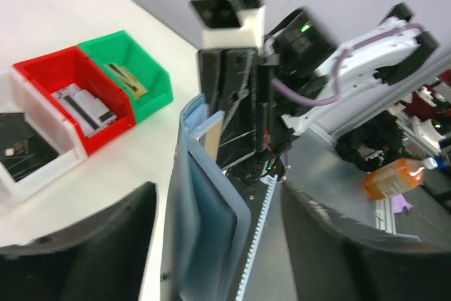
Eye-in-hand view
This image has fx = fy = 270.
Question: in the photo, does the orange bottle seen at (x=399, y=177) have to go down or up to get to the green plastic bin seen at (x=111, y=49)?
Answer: Up.

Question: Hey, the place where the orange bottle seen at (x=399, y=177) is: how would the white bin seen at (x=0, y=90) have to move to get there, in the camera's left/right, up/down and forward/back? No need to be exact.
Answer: 89 cm right; 18 cm down; 36 cm forward.

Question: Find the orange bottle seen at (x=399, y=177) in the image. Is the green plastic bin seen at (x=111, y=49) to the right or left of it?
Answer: Left.

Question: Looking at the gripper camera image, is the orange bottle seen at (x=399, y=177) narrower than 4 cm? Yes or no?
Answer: No.

